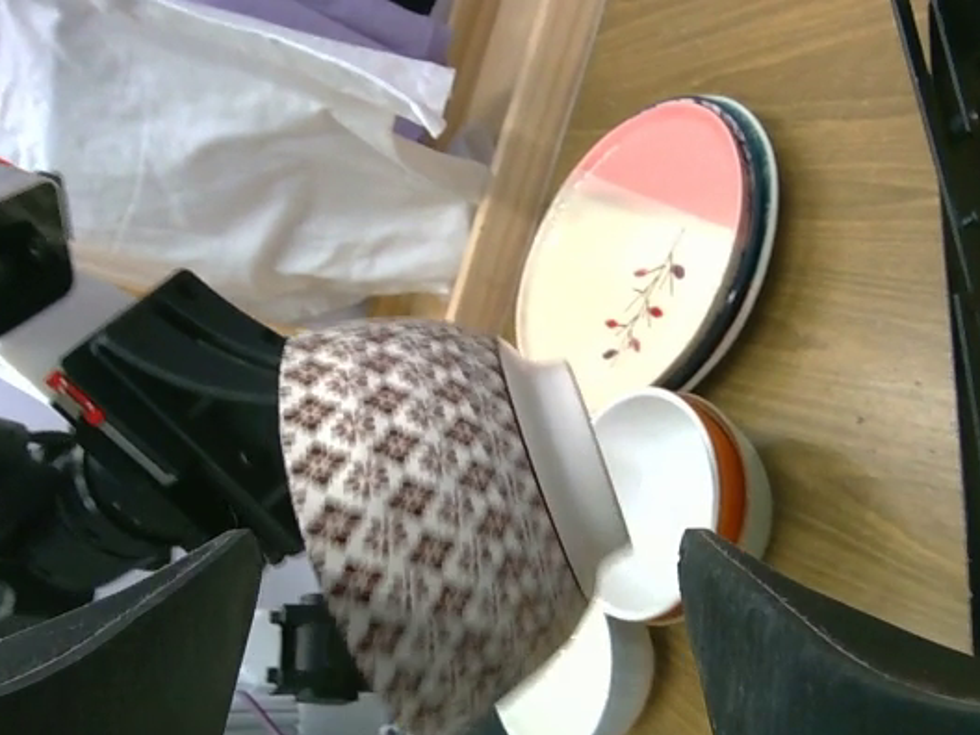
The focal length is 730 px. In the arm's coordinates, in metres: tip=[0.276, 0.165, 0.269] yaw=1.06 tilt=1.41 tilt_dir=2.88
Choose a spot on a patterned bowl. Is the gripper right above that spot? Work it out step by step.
Patterned bowl: at (451, 593)
Spot straight below the gripper: (471, 546)
Gap right in the image ≈ -0.004 m
Gap up in the image ≈ -0.009 m
Image right, in the arm's axes = (cos(yaw), sin(yaw)) = (cos(1.06), sin(1.06)) = (0.489, 0.872)
Image up, in the arm's axes = (-sin(yaw), cos(yaw)) = (-0.872, 0.489)
Move = gap right × image right + gap up × image up = -0.004 × (0.489, 0.872) + (-0.009) × (-0.872, 0.489) = (0.006, -0.008) m
Target = tip + move = (0.276, 0.165) + (0.006, -0.008) = (0.282, 0.157) m
Distance to move = √(0.006² + (-0.008)²) = 0.010 m
Lined up (within 0.02 m)? 0.010 < 0.02, so yes
